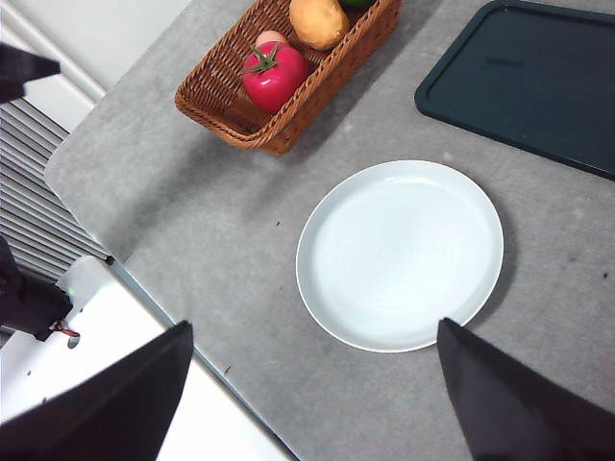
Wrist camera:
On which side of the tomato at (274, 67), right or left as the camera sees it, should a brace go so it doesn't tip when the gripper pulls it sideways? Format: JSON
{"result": "right"}

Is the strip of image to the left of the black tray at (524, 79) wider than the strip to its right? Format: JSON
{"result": "yes"}

